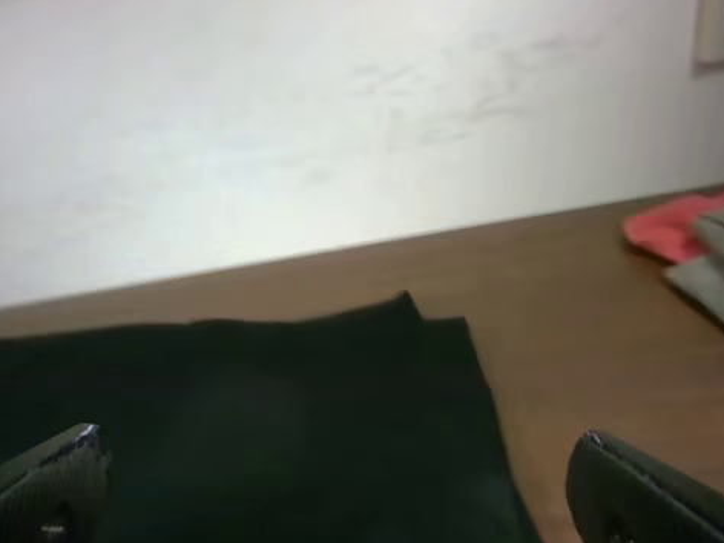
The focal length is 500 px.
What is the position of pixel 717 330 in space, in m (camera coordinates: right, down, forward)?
(0.263, 0.044, 0.380)

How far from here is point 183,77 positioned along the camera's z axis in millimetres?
554

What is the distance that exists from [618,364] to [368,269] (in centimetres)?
28.6

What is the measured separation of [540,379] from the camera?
36.6cm

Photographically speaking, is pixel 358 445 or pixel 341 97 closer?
pixel 358 445

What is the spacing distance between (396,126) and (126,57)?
0.32 m

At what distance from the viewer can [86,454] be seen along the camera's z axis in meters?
0.09

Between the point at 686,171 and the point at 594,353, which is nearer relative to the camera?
the point at 594,353

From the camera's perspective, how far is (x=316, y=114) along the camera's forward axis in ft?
1.87

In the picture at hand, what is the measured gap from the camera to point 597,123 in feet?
1.88

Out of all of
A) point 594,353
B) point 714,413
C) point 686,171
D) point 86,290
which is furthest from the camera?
point 86,290

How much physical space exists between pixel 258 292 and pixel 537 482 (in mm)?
378

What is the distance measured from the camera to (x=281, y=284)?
0.59m

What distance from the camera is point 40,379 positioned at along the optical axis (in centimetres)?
44.5

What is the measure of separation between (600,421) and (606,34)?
1.364 feet

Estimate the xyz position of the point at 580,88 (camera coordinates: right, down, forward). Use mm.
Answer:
(240, -202, 556)

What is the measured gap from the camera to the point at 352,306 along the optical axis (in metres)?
0.51

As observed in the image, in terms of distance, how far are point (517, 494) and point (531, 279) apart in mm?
257

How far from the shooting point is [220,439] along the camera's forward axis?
35.2 centimetres

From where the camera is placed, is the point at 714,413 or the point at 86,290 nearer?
the point at 714,413

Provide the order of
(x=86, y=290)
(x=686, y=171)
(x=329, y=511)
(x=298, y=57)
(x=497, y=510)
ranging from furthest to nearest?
(x=86, y=290), (x=686, y=171), (x=298, y=57), (x=329, y=511), (x=497, y=510)

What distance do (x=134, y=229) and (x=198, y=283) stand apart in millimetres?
112

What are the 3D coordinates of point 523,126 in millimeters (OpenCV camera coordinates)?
(184, -166, 576)
